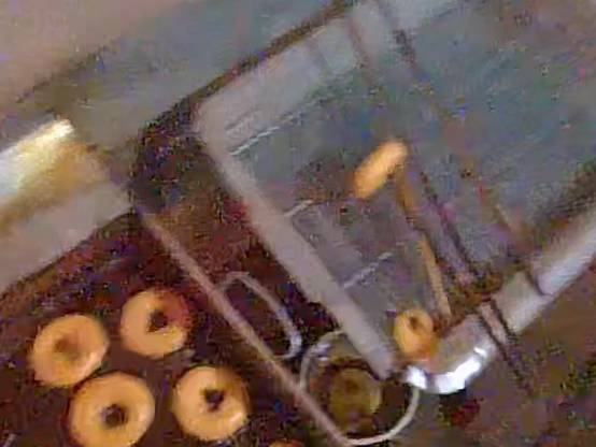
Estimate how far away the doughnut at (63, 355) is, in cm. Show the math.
Opposite edges: (29, 350), (107, 350)
True size ≈ 9.7 cm
Apparent size = 107 - 29 = 78 px
Focal length ≈ 630 px
Depth = focal length × true size / apparent size = 630 × 9.7 / 78 = 78.3 cm
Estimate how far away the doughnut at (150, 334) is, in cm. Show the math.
Opposite edges: (119, 323), (192, 322)
True size ≈ 9.5 cm
Apparent size = √((192 - 119)² + (323 - 322)²) = 73 px
Depth = focal length × true size / apparent size = 630 × 9.5 / 73 = 82.0 cm
